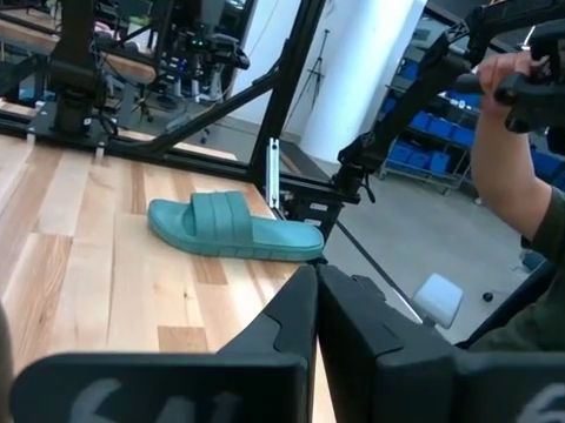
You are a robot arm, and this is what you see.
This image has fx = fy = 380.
With respect to the fingers, the teal slide is located on the left.
Looking down the gripper's axis, the fingertips are behind the teal slide by 38.3 cm.
